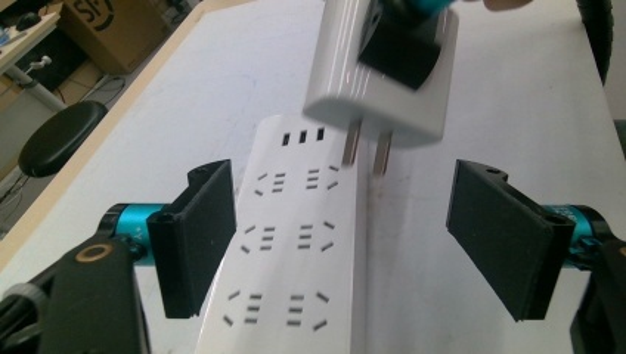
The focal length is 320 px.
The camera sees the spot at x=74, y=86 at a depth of 232 cm.
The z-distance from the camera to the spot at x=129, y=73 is 245 cm.
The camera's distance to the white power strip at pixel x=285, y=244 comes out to 19 cm.
